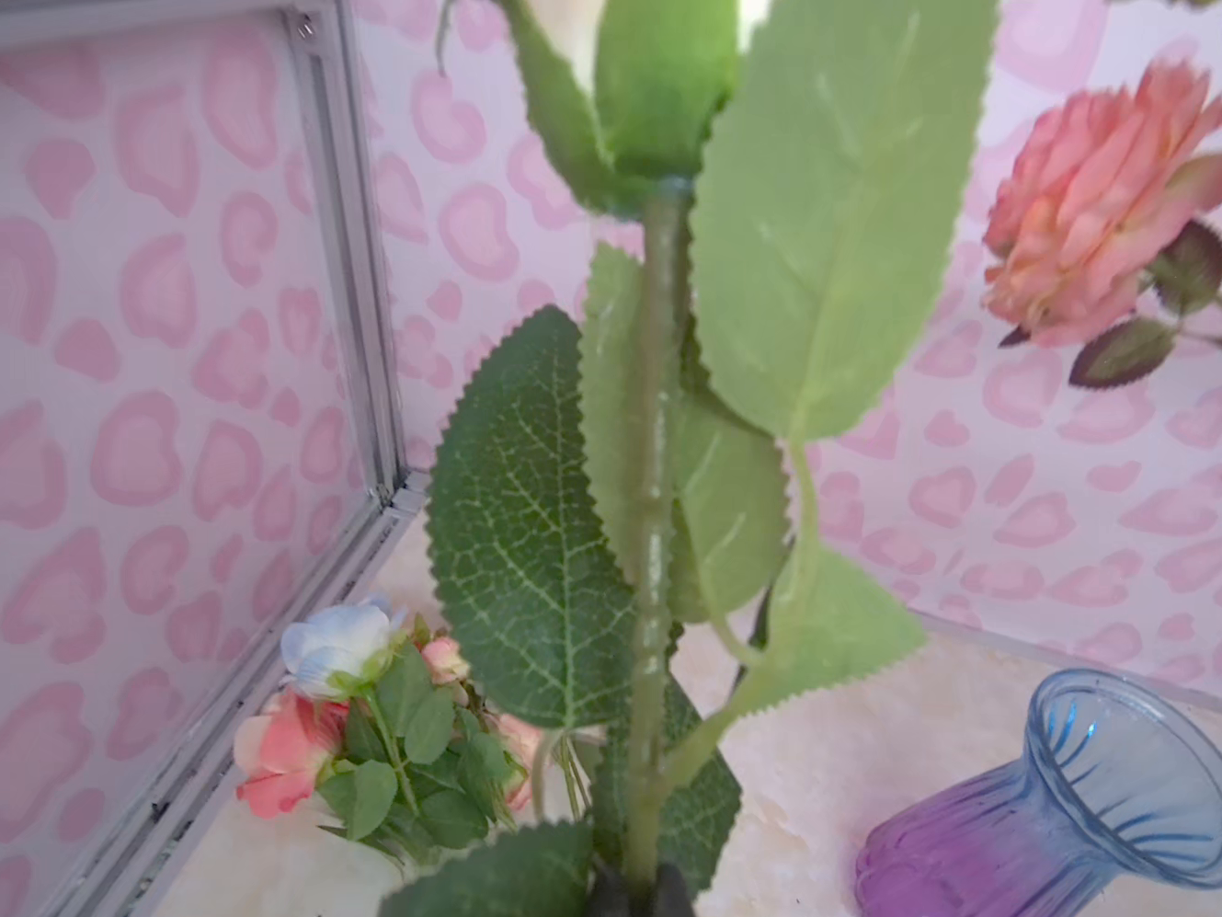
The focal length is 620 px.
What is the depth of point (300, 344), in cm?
51.4
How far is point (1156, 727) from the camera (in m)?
0.309
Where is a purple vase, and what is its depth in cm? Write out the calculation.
Position in the image: (991, 860)
Edges: (858, 904), (1215, 747)
Apparent size = √((1215 − 858)² + (904 − 747)²) = 390 px
True size ≈ 22.8 cm
Distance = focal length × true size ÷ apparent size = 620 × 22.8 ÷ 390 = 36.2 cm
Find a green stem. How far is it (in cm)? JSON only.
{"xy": [648, 706], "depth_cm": 8.4}
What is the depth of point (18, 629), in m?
0.345
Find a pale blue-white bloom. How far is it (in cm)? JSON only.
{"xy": [329, 646], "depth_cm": 40.3}
